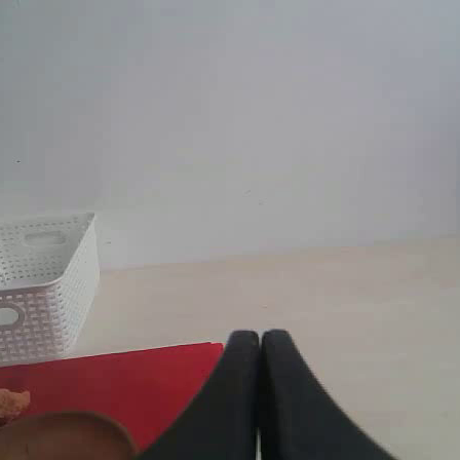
- How far apart are the fingertips and the red cloth at [143, 389]? No need to be exact. Reply in plain English.
- Distance from the fingertips to the red cloth at [143, 389]: 358 mm.
- Does the white basket at [13, 288] appear on the right-hand side relative to the gripper? (yes/no)
- No.
- I need the approach-axis distance from the fingertips to the white basket at [13, 288]. No need to be exact. Use a full sentence.
- The forward distance from the fingertips along the approach axis to the white basket at [13, 288] is 326 mm.
